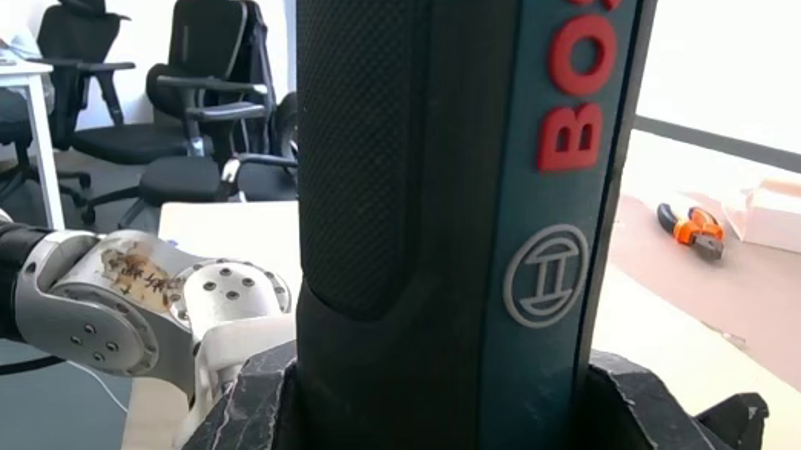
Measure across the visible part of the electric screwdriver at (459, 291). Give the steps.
Physical size: about 3.3 cm
Opposite edges: (303, 291), (597, 291)
Size in the image = 597 - 303 = 294 px
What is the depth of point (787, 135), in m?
0.916
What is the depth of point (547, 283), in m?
0.062
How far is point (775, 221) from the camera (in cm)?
60.7
